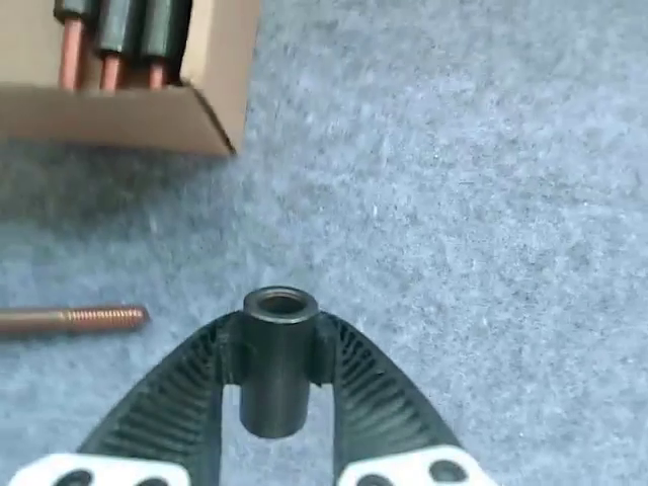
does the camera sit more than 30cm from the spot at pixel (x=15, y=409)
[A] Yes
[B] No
B
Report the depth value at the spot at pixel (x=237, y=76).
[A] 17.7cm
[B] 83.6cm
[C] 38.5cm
A
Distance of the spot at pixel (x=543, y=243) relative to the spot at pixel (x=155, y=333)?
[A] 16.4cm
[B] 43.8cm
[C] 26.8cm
A
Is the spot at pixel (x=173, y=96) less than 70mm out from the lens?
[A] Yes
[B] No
B
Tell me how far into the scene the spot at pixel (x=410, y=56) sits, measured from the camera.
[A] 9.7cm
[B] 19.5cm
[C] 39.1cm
B
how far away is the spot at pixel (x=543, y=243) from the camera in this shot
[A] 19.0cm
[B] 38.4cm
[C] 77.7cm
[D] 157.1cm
A
